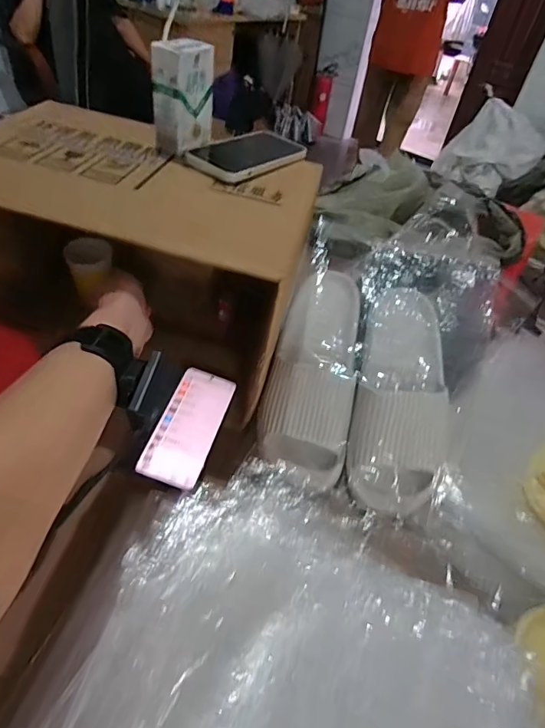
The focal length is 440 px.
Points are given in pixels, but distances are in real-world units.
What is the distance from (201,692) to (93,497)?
230 millimetres

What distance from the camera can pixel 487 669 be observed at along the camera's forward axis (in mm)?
361

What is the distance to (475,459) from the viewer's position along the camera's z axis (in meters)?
1.146

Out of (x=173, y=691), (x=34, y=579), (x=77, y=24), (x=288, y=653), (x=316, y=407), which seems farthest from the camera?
(x=77, y=24)

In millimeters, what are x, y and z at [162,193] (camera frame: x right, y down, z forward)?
(-124, -191, 493)

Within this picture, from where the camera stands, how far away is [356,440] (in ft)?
1.736

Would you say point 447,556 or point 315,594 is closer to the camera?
point 315,594

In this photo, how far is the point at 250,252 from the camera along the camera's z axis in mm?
477

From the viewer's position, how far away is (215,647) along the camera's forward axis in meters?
0.349

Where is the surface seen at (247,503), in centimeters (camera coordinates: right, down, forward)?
(-2.6, 14.6, 44.9)

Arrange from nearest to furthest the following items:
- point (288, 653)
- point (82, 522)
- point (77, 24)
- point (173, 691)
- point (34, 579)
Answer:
point (173, 691) < point (288, 653) < point (34, 579) < point (82, 522) < point (77, 24)

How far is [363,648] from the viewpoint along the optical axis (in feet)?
1.211

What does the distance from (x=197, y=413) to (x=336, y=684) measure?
12.59 inches

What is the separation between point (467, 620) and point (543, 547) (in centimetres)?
19.3

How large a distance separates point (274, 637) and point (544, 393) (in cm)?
92.7

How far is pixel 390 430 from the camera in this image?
0.505 metres

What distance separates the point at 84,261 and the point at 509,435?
1.030 m

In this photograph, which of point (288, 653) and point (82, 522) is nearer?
point (288, 653)

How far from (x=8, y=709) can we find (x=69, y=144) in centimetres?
57.8

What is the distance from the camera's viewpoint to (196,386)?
22.79 inches

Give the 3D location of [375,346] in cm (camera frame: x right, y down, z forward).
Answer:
(13.0, -2.2, 54.8)

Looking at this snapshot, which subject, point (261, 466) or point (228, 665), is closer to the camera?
point (228, 665)

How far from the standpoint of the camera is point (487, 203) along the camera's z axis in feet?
3.919
